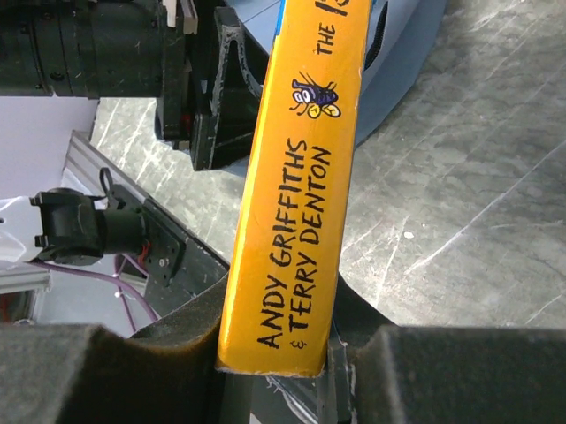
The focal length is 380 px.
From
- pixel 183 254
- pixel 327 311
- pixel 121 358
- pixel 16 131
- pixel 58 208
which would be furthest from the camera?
pixel 16 131

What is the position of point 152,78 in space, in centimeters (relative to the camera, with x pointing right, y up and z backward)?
(-7.2, 7.4, -21.6)

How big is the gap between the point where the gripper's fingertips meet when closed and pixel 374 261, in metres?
0.208

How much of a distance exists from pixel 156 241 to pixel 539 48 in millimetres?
478

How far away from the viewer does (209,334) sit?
73 millimetres

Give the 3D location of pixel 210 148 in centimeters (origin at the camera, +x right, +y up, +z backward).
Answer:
(-4.4, 3.8, -23.3)

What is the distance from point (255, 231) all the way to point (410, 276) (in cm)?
27.3

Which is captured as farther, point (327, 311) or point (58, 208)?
point (58, 208)

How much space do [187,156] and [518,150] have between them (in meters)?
0.388

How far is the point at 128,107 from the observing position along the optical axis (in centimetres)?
61.5

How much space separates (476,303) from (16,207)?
18.40 inches

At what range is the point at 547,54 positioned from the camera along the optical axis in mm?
257

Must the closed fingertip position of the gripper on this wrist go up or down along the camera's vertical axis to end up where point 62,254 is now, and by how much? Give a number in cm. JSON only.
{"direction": "down", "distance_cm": 3.2}

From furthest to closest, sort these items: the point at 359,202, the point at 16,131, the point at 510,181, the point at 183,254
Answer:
the point at 16,131, the point at 183,254, the point at 359,202, the point at 510,181

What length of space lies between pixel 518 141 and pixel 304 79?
252 mm

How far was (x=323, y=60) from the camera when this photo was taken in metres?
0.081

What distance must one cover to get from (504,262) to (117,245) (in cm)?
46.1

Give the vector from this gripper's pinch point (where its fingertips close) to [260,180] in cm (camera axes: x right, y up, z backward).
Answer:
(-0.7, 2.4, 7.4)

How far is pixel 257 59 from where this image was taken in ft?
0.971

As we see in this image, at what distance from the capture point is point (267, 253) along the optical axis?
0.073m

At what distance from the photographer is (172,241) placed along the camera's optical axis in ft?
1.694

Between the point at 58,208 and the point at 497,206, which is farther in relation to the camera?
the point at 58,208

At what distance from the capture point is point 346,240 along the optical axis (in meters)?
0.358

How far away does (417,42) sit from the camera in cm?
31.7

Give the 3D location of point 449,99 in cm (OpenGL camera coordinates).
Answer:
(13.4, 9.0, -30.0)

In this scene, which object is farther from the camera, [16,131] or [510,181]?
[16,131]

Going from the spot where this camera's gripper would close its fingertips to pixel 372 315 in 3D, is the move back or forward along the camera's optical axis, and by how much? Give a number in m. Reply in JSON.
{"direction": "back", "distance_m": 0.069}
